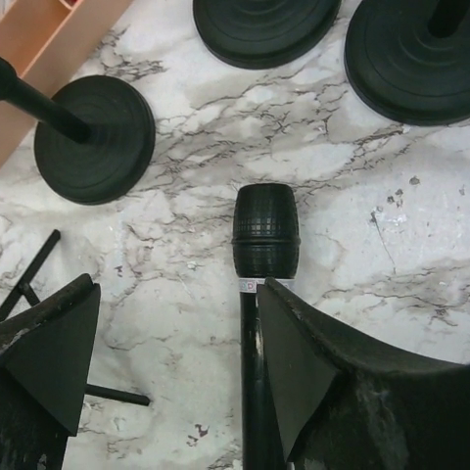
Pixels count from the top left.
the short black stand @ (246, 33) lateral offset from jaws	4.7 centimetres right
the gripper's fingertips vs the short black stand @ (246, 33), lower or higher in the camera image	lower
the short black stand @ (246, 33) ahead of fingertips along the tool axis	21.7 centimetres
